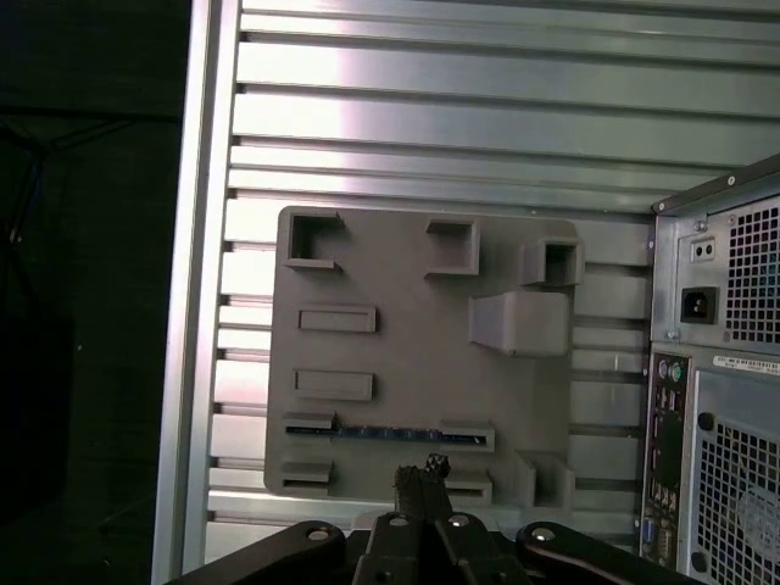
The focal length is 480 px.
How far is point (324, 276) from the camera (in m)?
0.349
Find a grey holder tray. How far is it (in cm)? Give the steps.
Position in the image: (416, 347)
Edge pixels: (272, 351), (570, 365)
Span in the image = √((570 − 272)² + (365 − 351)²) = 298 px
Physical span ≈ 21.6 cm
Distance from the camera = focal length × physical span / span in the image = 480 × 21.6 / 298 = 34.8 cm
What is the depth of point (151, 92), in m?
1.179
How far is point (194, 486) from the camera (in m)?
0.353
